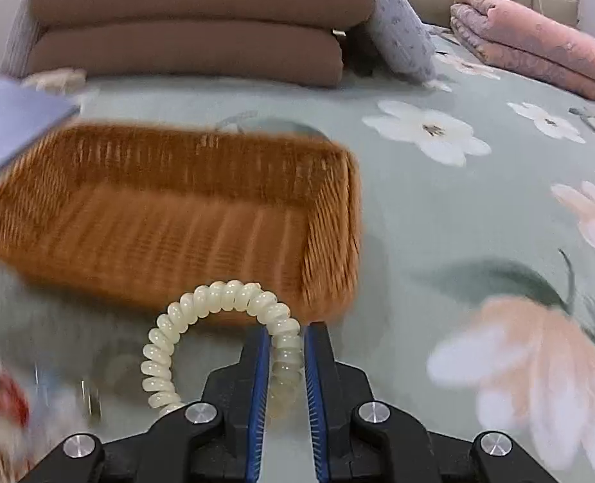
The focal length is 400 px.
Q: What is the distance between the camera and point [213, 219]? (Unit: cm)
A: 33.1 cm
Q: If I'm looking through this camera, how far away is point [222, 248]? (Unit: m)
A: 0.304 m
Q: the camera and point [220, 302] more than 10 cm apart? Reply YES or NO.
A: YES
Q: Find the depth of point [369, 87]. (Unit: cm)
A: 67.6 cm
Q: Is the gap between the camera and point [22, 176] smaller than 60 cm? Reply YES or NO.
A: YES
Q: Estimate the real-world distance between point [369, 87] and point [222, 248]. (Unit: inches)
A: 19.9 in
